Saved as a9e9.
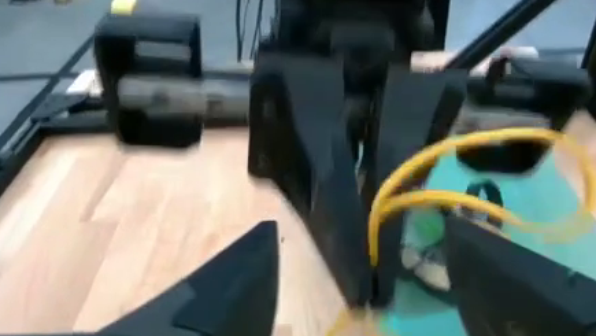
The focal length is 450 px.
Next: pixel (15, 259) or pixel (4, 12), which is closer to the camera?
pixel (15, 259)
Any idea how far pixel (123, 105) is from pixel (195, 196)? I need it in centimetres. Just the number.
32.8
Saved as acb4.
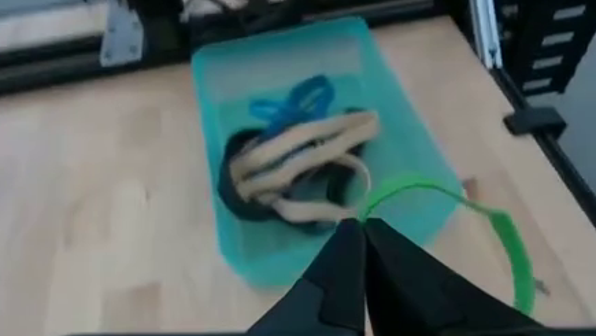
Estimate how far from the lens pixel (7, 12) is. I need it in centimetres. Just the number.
224.7
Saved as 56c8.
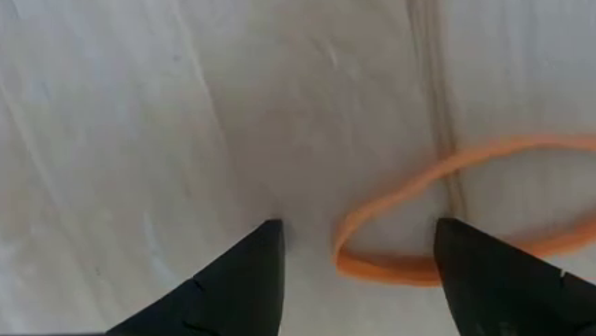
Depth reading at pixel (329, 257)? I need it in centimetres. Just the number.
10.6
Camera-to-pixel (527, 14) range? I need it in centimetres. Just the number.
8.7
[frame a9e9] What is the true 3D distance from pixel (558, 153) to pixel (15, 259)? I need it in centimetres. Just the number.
58.7
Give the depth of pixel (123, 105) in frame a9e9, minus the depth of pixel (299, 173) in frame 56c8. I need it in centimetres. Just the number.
7.4
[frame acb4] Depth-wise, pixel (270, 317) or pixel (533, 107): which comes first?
pixel (270, 317)
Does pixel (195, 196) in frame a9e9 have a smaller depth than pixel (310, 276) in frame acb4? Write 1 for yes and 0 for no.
0
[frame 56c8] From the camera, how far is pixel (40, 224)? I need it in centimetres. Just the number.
10.7
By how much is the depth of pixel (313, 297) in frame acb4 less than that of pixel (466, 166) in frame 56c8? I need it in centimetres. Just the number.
3.0
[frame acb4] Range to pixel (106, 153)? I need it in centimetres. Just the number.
47.3
